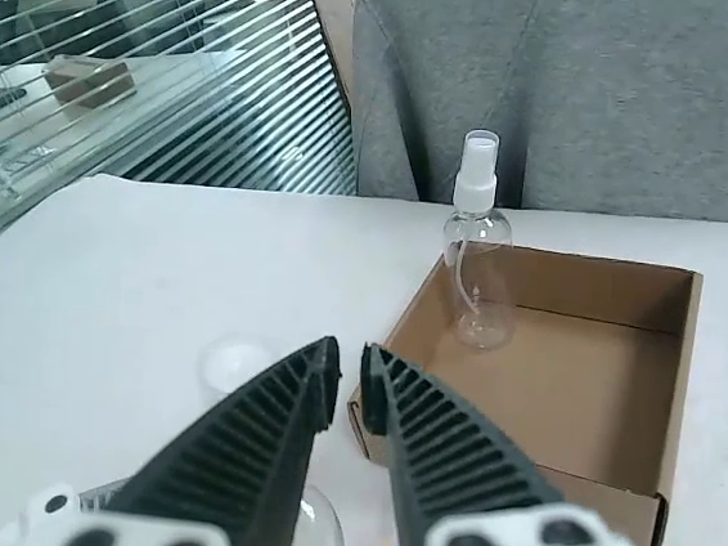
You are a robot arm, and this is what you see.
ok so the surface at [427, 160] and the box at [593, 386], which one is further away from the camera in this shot The surface at [427, 160] is the more distant one.
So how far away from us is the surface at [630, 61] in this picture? It's roughly 45.3 cm from the lens.
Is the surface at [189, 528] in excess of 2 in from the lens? Yes
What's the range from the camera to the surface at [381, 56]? 55.9 cm.
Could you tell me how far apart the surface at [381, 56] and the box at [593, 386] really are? Estimated: 35.7 cm.
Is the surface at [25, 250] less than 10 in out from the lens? No
